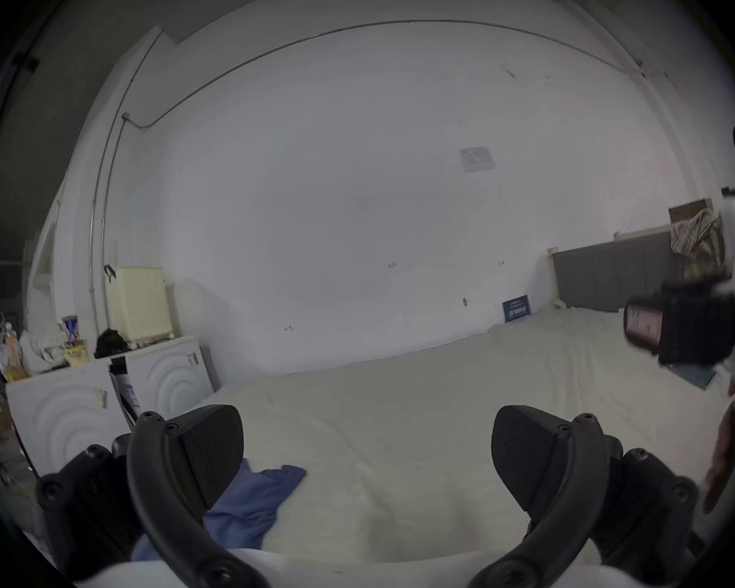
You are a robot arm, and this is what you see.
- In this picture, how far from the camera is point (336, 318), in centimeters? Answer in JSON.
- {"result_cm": 126.1}
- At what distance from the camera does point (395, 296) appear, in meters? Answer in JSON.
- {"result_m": 1.234}
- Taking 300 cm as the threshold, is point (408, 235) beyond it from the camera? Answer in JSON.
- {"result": false}
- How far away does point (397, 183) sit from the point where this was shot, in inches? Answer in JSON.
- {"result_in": 48.0}
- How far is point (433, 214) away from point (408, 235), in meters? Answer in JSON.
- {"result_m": 0.186}
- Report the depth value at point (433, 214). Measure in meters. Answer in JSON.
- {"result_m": 1.211}
